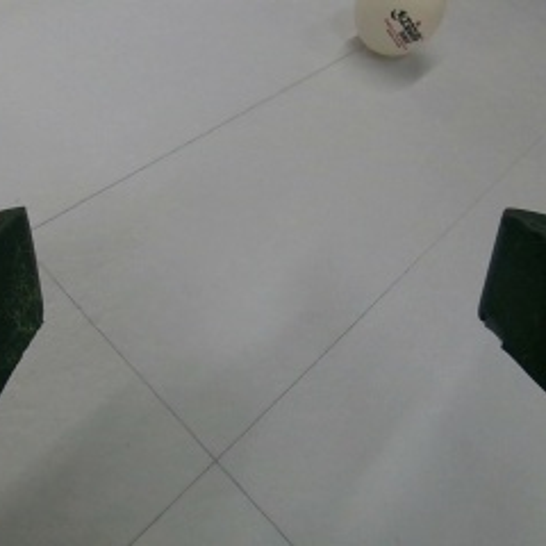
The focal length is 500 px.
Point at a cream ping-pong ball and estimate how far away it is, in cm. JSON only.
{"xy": [385, 35], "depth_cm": 22.1}
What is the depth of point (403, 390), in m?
0.141
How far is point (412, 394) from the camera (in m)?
0.140
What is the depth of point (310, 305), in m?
0.153
